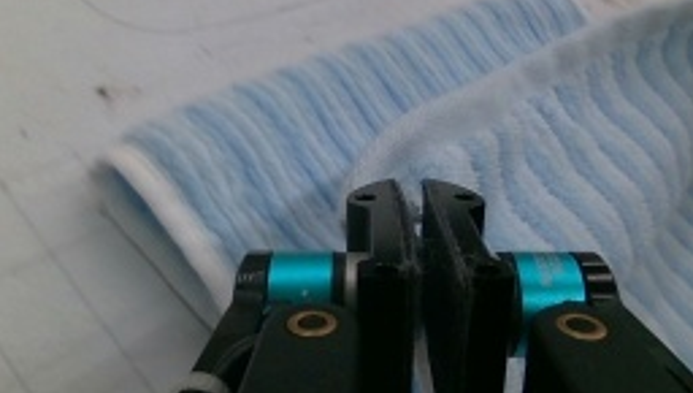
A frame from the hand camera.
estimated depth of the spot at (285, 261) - 8.5 cm
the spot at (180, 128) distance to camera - 16.4 cm
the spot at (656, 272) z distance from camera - 21.9 cm
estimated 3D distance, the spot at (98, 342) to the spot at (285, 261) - 6.9 cm
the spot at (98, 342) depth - 13.1 cm
